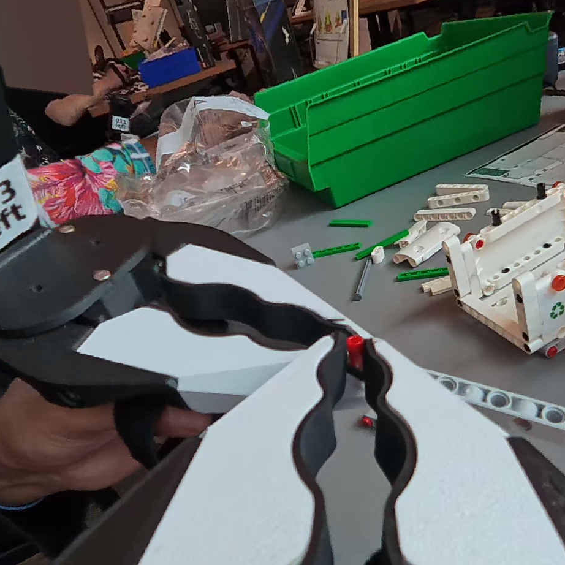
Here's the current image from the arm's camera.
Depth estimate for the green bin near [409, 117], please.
roughly 533 millimetres
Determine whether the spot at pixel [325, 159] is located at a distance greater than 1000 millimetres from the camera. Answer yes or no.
no
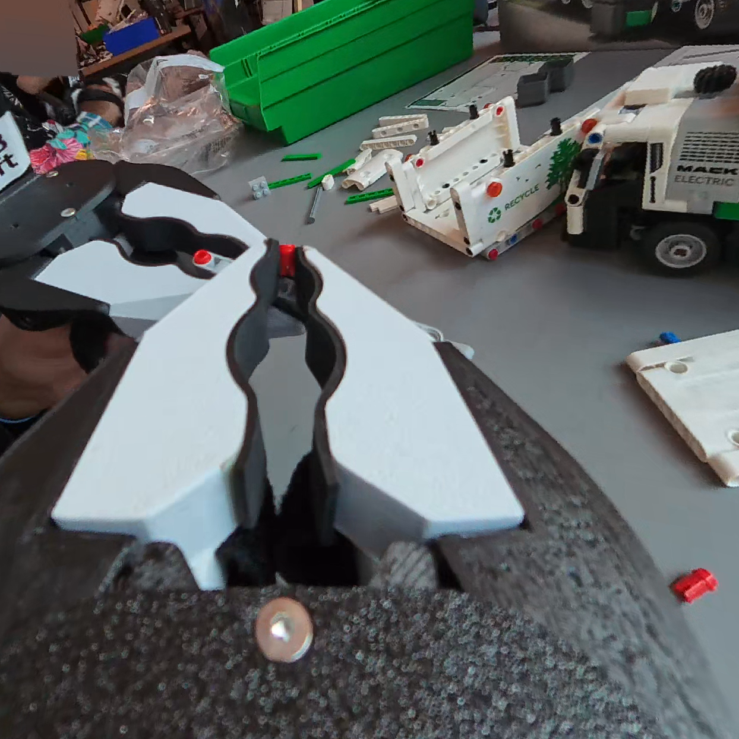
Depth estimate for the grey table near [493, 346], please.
roughly 242 millimetres
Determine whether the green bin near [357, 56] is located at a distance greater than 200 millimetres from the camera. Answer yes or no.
yes
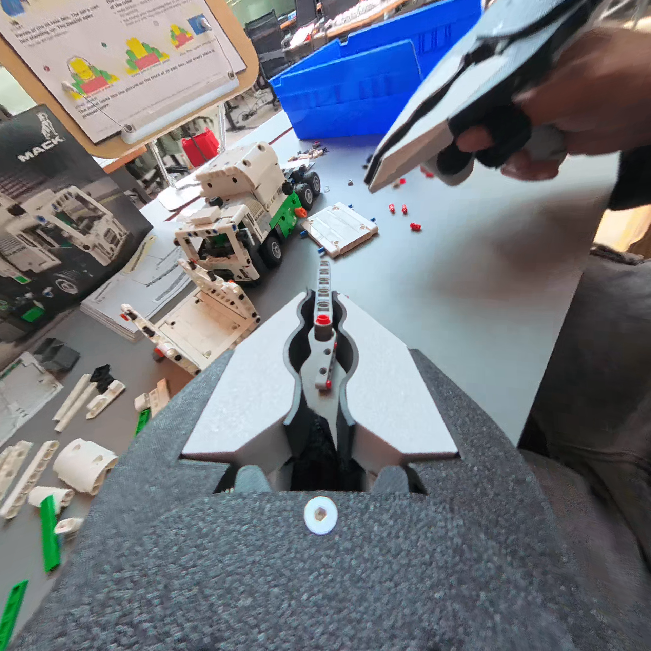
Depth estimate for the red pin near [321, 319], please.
roughly 115 millimetres
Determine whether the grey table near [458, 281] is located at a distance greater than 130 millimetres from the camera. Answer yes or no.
yes
